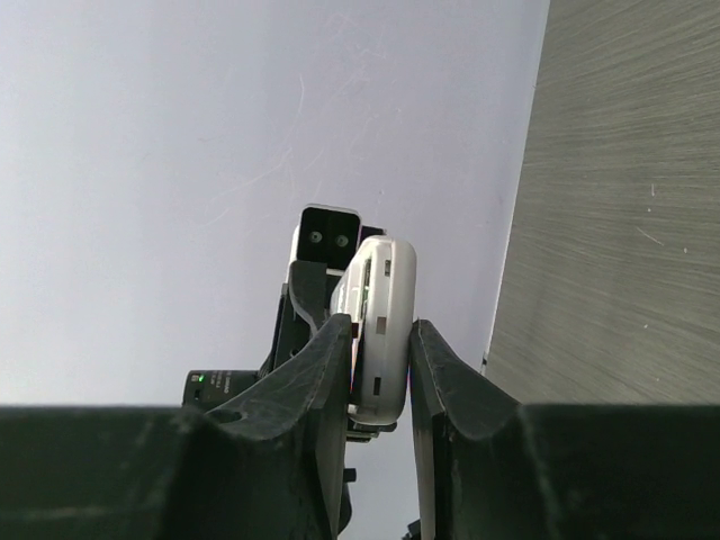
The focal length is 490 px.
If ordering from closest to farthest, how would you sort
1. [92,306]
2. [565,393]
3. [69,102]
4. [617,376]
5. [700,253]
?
[700,253] → [617,376] → [565,393] → [69,102] → [92,306]

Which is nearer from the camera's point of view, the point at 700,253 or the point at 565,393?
the point at 700,253

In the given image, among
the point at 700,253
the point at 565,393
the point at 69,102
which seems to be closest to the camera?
the point at 700,253

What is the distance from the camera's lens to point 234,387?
335 mm

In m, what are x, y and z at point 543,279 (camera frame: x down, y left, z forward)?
(0.011, -0.217, 0.560)

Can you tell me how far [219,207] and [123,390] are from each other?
0.940 feet

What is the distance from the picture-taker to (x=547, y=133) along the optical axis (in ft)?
1.919

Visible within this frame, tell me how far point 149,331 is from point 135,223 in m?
0.147

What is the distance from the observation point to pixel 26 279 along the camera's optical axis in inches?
25.28

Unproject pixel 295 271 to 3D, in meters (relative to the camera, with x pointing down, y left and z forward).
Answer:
(0.001, 0.038, 0.291)

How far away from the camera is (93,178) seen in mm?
632

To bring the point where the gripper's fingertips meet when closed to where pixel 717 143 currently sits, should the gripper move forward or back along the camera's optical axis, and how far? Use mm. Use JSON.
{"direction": "forward", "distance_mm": 200}

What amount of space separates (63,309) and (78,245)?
0.088 m

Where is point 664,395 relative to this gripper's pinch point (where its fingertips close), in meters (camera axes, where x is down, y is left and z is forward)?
(0.084, -0.238, 0.224)

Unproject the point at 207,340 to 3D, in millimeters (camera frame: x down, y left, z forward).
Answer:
(98, 212, 693)

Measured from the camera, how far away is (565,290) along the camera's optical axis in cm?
51.5

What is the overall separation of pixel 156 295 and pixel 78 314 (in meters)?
0.101

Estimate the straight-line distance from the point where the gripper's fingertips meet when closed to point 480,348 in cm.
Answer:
64.6

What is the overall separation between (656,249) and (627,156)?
10.0 cm

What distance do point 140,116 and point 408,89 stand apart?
35.3 centimetres

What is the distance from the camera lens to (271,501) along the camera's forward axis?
5.7cm

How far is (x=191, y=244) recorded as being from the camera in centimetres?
66.6

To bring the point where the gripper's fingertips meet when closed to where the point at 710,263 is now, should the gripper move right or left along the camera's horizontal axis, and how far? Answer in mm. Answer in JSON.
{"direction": "right", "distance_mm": 255}

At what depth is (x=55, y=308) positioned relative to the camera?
654 mm

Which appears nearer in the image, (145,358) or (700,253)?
(700,253)

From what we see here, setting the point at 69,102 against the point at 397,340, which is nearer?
the point at 397,340

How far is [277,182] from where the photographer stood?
67.0 cm
